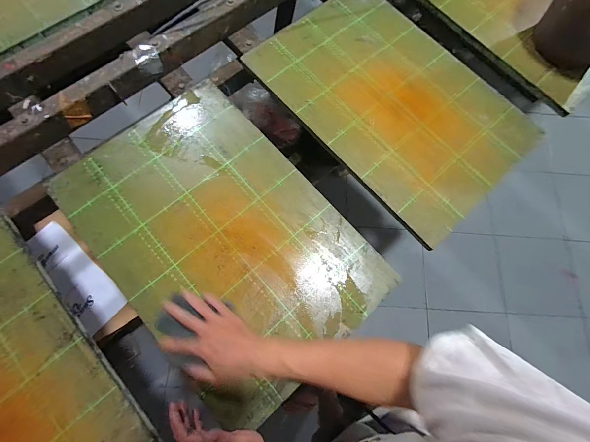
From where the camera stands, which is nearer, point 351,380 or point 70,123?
point 351,380

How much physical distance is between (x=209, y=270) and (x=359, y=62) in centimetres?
58.5

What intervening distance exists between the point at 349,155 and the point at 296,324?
0.36 meters

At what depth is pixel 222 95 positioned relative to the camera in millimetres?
650

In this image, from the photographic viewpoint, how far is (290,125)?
46.71 inches

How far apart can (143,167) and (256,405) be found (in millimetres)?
487

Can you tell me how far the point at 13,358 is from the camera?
0.46 m

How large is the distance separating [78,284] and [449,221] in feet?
4.09

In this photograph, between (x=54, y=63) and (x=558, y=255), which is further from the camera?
(x=558, y=255)

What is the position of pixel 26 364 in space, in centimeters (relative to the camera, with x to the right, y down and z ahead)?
(-42.8, 23.1, 45.6)

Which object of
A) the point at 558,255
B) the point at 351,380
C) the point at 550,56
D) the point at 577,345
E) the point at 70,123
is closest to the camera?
the point at 351,380

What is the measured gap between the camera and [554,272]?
1.64 metres

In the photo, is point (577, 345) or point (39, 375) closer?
point (39, 375)

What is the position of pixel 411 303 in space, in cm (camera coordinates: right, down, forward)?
(59.3, 42.6, 148.5)

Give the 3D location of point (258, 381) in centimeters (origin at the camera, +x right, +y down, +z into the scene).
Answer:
(-6.2, 27.2, 48.4)

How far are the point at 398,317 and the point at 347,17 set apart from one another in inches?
52.20

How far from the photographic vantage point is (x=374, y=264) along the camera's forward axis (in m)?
0.56

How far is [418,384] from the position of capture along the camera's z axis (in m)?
0.33

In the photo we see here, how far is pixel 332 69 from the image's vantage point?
27.17 inches

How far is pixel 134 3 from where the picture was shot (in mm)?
651

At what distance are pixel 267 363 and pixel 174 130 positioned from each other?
485 mm

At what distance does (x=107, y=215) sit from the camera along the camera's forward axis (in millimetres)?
553

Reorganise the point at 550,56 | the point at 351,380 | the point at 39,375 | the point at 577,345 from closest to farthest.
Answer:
1. the point at 351,380
2. the point at 39,375
3. the point at 550,56
4. the point at 577,345
